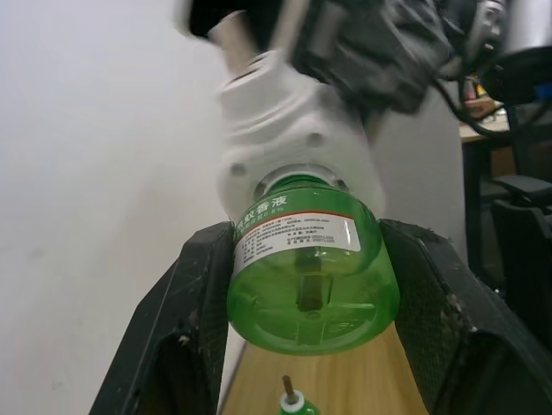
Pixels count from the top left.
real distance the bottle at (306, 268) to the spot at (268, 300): 1.4cm
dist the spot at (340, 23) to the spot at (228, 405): 41.1cm
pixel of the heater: (291, 126)
